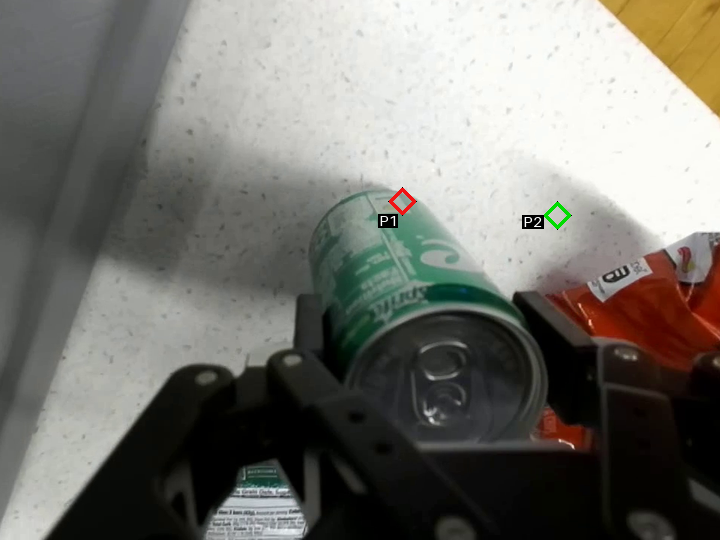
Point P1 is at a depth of 198 mm.
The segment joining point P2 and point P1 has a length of 91 mm.
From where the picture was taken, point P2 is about 252 mm away.
